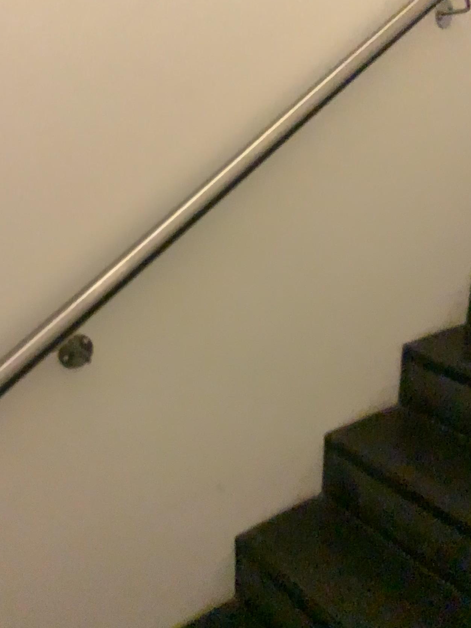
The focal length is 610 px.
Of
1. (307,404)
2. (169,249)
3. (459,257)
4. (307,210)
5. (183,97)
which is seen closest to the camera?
(183,97)

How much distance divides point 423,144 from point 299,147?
413 mm

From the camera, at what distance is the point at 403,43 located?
4.32 ft

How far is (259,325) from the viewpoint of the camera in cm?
126

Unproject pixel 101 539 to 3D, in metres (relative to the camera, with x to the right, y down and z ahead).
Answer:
(-0.25, 0.43, 1.17)

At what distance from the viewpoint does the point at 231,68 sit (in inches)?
41.3

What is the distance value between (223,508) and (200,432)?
0.73 feet

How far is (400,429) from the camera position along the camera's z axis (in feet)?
4.99

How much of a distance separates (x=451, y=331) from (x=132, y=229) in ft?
3.41

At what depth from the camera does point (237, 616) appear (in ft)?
4.60

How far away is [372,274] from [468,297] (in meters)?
0.36

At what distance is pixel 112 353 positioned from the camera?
1.06 metres

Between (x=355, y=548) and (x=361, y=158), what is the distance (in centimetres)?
85

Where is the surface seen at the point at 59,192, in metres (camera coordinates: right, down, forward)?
(-0.27, -0.18, 0.92)

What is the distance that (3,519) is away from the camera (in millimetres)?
1028

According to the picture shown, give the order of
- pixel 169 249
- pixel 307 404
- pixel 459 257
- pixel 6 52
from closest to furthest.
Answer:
pixel 6 52 < pixel 169 249 < pixel 307 404 < pixel 459 257

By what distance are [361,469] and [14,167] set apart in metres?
1.00

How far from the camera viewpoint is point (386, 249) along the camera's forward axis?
147 centimetres

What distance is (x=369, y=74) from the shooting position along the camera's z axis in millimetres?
1267

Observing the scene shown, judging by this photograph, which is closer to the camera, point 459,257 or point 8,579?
point 8,579

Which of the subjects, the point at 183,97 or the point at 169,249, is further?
the point at 169,249

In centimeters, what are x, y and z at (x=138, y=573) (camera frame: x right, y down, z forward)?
(-20, 52, 125)

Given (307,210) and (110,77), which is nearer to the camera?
(110,77)
